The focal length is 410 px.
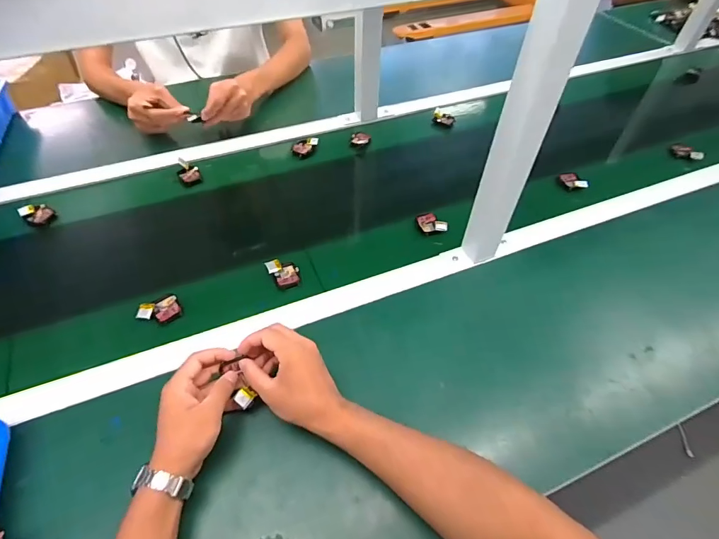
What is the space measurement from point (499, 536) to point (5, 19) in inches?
20.96

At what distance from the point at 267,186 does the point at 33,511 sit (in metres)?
0.937

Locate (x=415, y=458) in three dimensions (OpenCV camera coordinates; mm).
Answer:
(54, 183, 395)

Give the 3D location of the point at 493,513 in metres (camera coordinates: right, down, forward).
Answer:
(0.119, 0.217, 0.360)

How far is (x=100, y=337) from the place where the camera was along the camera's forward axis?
20.84 inches

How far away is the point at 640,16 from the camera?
4.108 feet

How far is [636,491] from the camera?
880mm

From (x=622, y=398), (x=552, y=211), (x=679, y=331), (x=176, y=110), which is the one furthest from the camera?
(x=176, y=110)

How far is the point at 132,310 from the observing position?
550mm

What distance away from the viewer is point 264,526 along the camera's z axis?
0.417 m

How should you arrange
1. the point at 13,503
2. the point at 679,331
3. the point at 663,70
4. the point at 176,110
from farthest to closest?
the point at 663,70 → the point at 176,110 → the point at 679,331 → the point at 13,503

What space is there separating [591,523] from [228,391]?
2.884 feet

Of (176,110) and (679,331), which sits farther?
(176,110)

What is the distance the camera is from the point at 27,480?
1.395ft

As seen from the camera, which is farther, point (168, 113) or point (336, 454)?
point (168, 113)

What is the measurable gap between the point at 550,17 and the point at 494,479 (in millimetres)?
433

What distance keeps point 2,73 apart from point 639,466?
272.4 cm

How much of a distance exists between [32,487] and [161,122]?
61.7 centimetres

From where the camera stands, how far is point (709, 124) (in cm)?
109.1

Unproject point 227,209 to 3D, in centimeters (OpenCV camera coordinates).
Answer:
(-39.0, -17.7, 120.2)

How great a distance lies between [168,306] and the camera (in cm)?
56.1

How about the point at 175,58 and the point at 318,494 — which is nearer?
the point at 318,494

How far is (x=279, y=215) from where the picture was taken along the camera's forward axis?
1.238 metres
